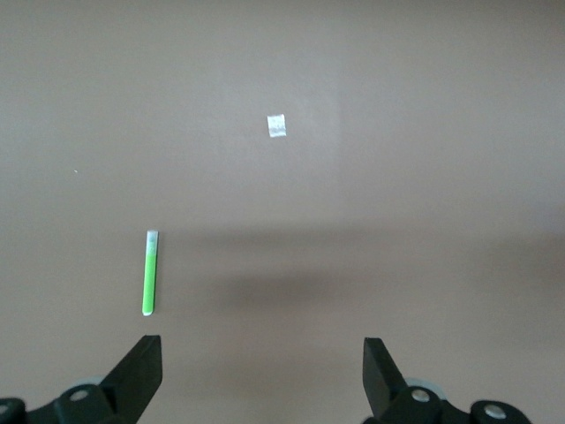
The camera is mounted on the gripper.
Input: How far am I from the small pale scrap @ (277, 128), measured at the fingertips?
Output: approx 38.4 cm
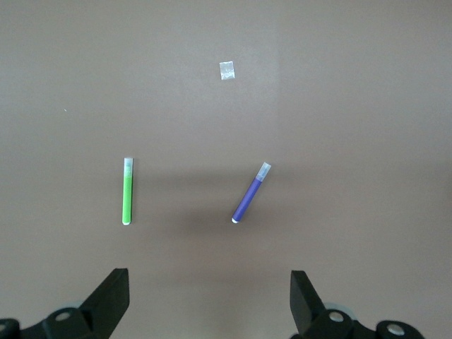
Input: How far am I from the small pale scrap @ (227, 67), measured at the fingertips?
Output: approx 40.8 cm
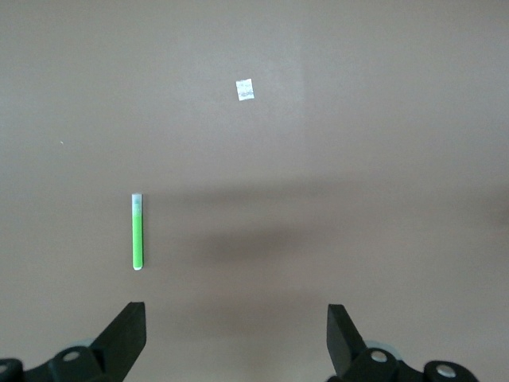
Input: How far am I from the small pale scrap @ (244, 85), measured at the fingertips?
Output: approx 39.0 cm
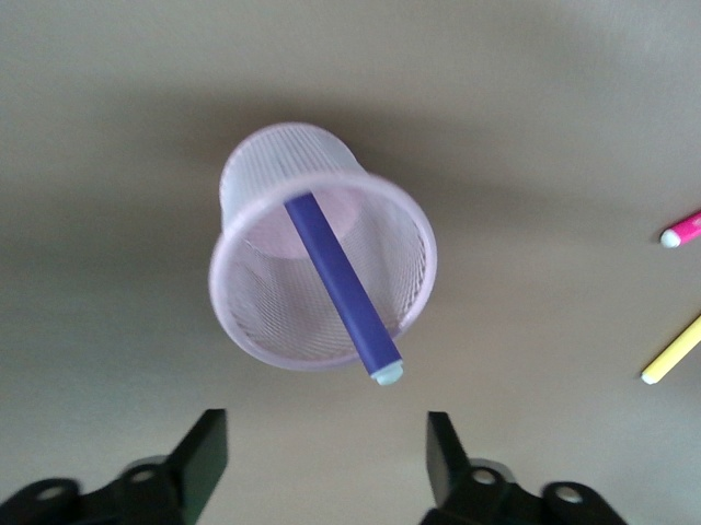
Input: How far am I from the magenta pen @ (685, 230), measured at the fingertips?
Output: approx 34.2 cm
